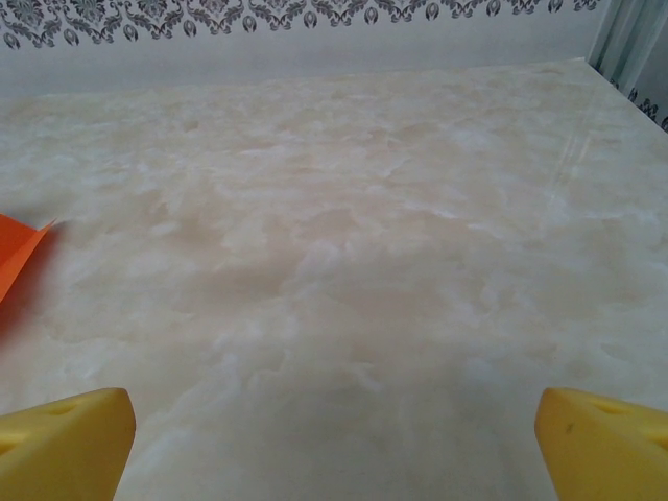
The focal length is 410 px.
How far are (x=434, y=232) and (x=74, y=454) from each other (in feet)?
0.677

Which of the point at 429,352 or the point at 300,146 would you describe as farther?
the point at 300,146

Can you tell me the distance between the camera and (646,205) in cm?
25.0

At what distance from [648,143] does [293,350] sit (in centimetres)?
29.7

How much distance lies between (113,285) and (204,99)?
0.738 feet

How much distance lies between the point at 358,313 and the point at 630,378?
0.122 meters

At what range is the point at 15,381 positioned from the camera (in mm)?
190

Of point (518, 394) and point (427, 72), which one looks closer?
point (518, 394)

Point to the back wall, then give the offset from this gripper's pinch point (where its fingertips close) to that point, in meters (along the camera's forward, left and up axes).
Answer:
[312, 26], offset (0.312, 0.022, 0.263)

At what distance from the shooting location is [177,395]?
0.181m

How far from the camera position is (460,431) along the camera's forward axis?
164mm

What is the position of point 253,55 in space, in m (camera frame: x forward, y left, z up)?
(0.421, 0.084, 0.205)

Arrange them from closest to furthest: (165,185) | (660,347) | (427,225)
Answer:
1. (660,347)
2. (427,225)
3. (165,185)

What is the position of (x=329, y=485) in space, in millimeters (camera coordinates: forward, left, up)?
(153, 2, -87)

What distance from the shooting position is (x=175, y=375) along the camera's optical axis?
0.188 meters

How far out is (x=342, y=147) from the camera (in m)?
0.312

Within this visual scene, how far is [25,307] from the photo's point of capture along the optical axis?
221 millimetres

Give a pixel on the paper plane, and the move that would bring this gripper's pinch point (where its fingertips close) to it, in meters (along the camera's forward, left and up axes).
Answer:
(16, 256), offset (0.149, 0.190, 0.035)

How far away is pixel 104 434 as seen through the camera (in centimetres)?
8.3
